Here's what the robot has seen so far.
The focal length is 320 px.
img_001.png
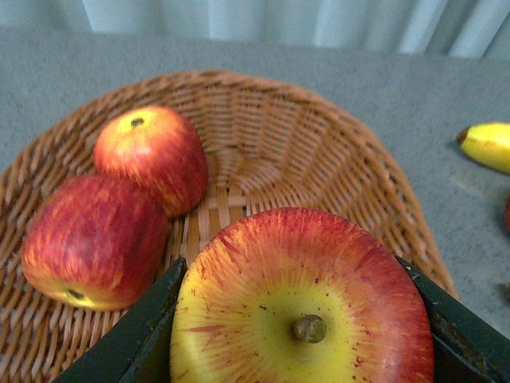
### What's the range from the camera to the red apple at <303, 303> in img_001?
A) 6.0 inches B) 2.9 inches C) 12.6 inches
B)

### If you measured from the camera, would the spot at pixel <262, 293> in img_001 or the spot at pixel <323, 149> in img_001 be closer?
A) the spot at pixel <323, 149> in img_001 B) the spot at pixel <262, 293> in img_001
B)

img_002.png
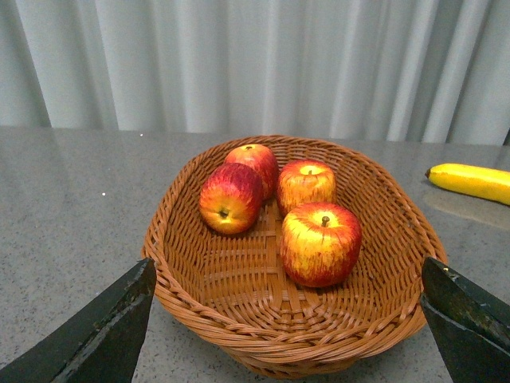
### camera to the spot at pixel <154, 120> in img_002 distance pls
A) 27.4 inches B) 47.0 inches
A)

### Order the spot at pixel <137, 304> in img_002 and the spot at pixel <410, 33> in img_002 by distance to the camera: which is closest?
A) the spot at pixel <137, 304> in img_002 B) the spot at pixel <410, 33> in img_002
A)

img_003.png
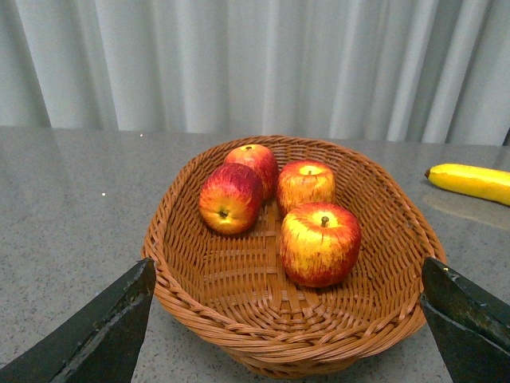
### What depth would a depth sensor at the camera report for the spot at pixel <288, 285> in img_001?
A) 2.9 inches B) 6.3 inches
A)

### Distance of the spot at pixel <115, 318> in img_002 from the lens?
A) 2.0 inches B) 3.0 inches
B)

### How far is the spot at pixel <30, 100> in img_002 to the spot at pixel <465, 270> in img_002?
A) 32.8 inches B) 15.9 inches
A)

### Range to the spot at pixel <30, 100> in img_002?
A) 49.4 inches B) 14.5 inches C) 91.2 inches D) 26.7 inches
D)

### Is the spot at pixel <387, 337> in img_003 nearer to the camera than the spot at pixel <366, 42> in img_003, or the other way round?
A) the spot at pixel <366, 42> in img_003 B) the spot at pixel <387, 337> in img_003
B)

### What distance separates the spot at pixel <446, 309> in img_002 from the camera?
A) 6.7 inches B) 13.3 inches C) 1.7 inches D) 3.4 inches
D)

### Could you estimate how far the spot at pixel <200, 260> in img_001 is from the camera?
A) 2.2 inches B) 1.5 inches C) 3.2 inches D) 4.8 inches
C)

